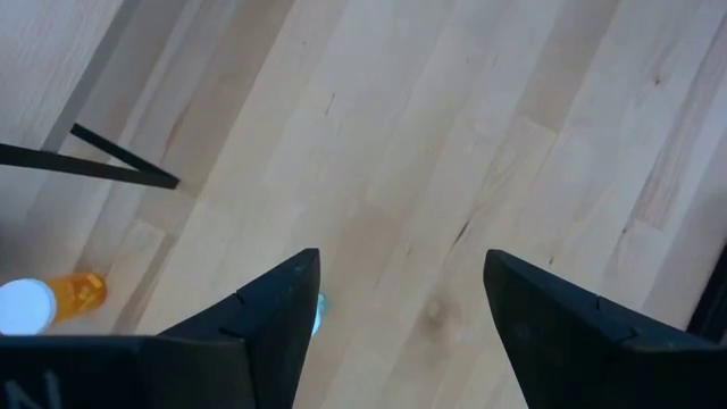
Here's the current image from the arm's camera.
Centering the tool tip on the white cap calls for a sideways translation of 0.274 meters to the left.
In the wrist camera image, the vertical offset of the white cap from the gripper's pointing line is 0.104 meters down.
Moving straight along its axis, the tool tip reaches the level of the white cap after 0.144 meters.
